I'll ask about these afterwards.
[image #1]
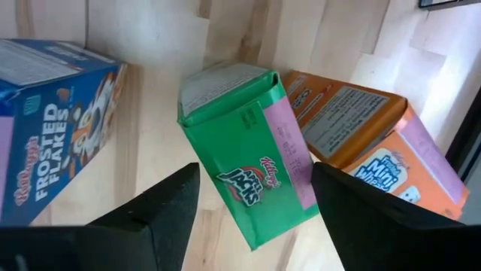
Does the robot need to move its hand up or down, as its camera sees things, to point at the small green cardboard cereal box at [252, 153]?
up
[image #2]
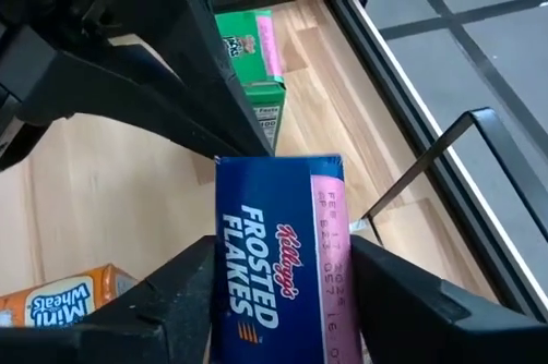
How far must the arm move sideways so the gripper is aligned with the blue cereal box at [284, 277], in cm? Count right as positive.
-0.3
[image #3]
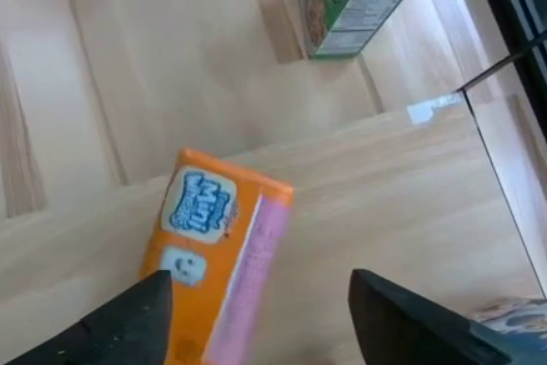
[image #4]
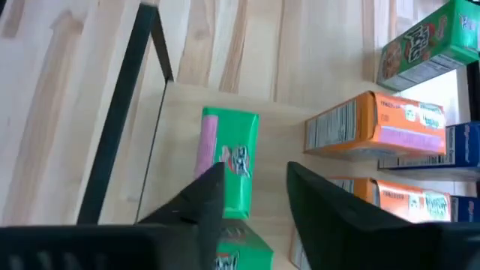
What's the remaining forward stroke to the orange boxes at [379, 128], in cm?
8.0
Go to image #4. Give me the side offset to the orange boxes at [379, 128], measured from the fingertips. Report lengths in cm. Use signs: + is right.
9.8
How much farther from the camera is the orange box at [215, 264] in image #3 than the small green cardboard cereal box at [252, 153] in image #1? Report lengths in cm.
3.1
